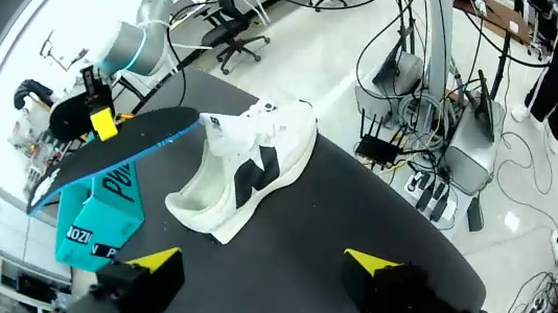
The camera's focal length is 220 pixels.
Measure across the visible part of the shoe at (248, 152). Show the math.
Real size ≈ 23.3 cm
Edge pixels: (214, 235), (269, 103)
Size in pixels = √((269 − 214)² + (235 − 103)²) = 143 px
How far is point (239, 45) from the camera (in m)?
2.068
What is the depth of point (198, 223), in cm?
31.2
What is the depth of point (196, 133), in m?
0.555
